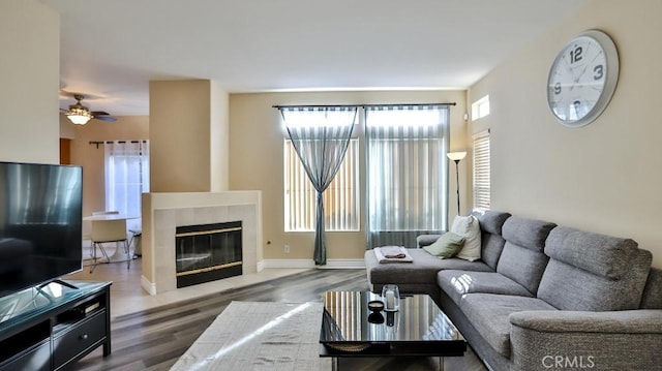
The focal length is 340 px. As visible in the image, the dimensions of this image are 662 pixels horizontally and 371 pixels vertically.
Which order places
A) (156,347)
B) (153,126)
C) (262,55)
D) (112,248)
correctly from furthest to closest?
(112,248) > (153,126) > (262,55) > (156,347)

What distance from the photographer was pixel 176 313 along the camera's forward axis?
352cm

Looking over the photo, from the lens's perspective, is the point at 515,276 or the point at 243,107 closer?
the point at 515,276

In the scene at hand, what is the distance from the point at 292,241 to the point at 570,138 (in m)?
3.82

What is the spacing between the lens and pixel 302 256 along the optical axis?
5.33m

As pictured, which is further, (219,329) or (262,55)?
(262,55)

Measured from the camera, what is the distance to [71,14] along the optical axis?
2.78m

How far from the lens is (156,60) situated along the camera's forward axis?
384cm

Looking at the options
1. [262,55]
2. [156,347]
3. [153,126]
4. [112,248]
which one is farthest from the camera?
[112,248]

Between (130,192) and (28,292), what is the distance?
16.0ft

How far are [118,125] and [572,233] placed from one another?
768 cm

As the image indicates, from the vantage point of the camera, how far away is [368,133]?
5.16m

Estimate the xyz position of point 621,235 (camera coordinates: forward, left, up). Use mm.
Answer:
(2340, -1996, -342)

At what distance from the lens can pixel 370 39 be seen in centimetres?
333

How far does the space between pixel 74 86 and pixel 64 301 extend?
379 centimetres

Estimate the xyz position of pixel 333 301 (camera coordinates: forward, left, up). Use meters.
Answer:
(2.82, -0.02, -0.96)

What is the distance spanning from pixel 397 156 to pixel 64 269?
13.5ft

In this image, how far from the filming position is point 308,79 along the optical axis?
458 centimetres

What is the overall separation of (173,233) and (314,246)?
2027 mm

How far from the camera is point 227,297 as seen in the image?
158 inches

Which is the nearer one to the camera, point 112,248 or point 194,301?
point 194,301

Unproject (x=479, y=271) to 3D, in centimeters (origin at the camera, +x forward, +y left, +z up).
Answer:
(347, -151, -88)

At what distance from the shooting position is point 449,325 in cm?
228
